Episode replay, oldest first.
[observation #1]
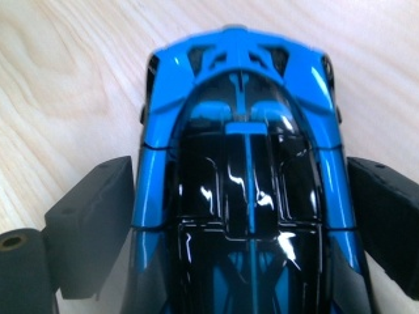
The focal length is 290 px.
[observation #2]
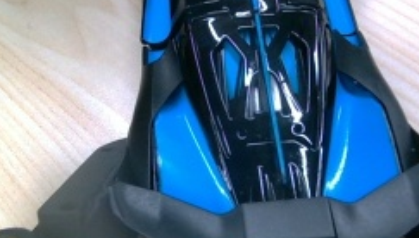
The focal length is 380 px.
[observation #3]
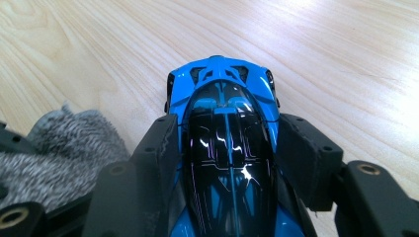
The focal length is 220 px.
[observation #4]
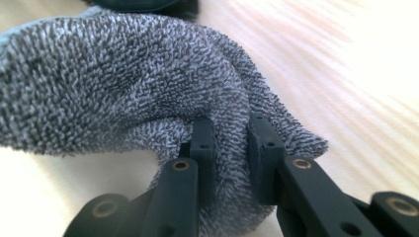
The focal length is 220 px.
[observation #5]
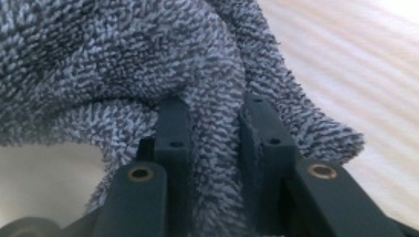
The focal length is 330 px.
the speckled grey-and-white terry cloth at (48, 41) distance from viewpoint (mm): 76
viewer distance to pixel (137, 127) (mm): 85
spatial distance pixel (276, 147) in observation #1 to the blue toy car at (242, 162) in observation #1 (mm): 10
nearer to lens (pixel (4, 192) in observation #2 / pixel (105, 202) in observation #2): pixel (105, 202) in observation #2
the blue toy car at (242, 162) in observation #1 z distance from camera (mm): 71
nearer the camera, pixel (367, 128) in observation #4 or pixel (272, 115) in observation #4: pixel (272, 115) in observation #4
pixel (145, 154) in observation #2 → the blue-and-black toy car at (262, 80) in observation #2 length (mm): 33
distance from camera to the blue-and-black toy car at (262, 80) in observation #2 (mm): 87
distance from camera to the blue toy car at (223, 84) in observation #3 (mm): 132
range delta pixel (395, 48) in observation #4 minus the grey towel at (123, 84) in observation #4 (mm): 60
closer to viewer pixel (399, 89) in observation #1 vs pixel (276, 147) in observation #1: pixel (276, 147) in observation #1
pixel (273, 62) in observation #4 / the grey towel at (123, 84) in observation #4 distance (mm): 94
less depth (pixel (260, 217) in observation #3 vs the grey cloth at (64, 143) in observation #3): pixel (260, 217) in observation #3
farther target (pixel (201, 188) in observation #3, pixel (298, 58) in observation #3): pixel (298, 58) in observation #3
